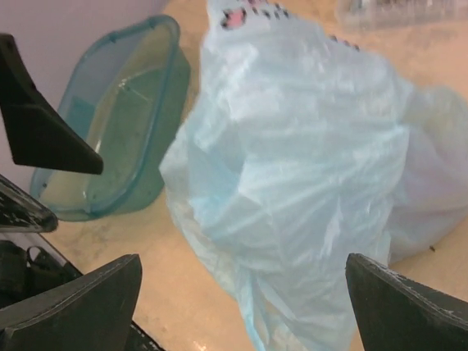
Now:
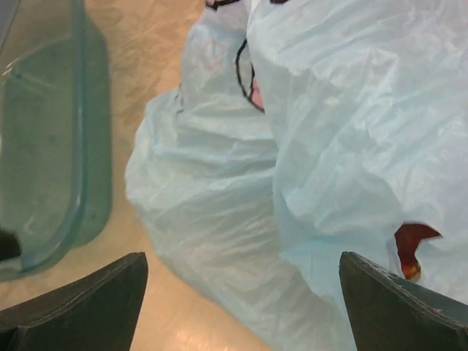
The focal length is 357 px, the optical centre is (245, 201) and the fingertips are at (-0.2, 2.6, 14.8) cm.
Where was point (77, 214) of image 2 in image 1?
[131, 184]
